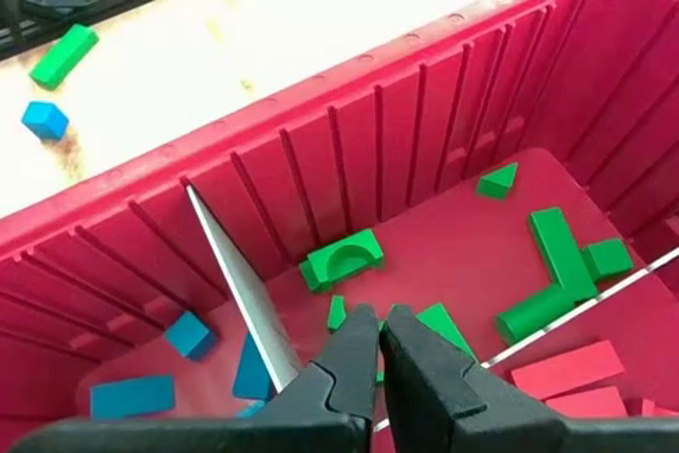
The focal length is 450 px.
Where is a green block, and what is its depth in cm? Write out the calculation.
Location: (64, 55)
Endpoints: (39, 83), (89, 28)
Apparent span = √((89 - 39)² + (83 - 28)²) = 74 px
Real span ≈ 9.4 cm
Depth = focal length · real span / apparent span = 450 · 9.4 / 74 = 57.2 cm
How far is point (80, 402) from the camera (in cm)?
40.3
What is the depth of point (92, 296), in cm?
31.4
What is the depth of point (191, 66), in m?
0.548
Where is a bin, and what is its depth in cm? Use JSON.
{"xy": [616, 92], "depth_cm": 35.1}
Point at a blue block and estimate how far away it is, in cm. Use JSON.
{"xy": [140, 396], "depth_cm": 39.0}
